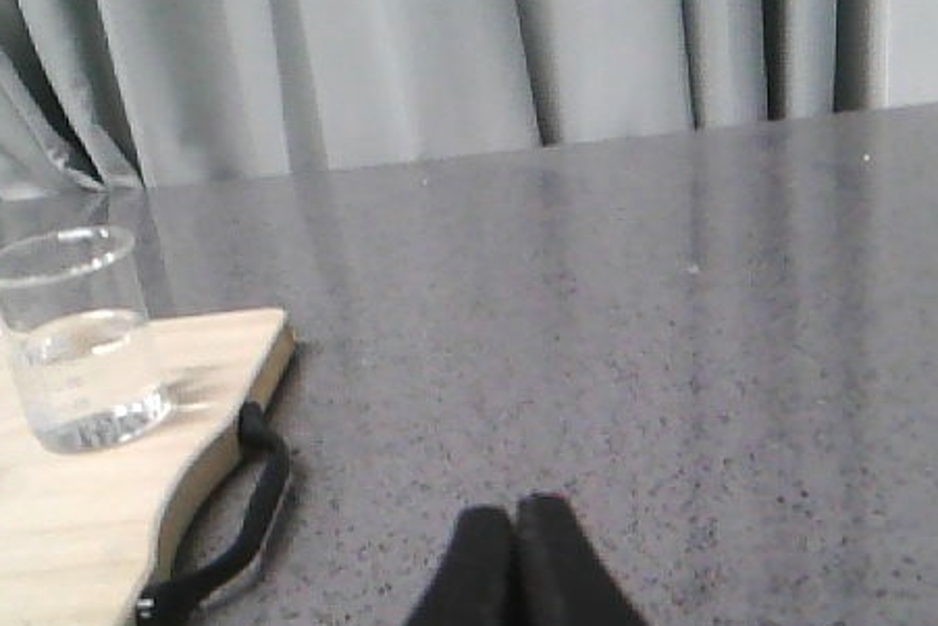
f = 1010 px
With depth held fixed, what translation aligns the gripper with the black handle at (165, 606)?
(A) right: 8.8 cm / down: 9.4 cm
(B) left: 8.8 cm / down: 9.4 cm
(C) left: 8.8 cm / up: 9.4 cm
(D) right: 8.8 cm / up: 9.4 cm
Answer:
(B) left: 8.8 cm / down: 9.4 cm
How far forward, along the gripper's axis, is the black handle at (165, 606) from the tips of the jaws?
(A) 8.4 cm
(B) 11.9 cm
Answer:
(B) 11.9 cm
